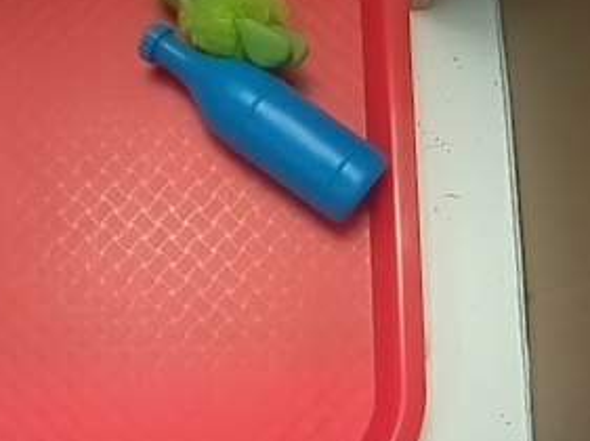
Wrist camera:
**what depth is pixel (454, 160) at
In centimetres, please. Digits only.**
32.0

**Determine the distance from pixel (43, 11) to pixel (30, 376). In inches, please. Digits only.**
6.5

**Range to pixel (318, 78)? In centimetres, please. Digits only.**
32.3

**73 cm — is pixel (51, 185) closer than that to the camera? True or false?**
True.

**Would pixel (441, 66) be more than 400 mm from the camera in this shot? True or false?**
False.

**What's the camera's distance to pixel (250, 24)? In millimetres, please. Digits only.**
291

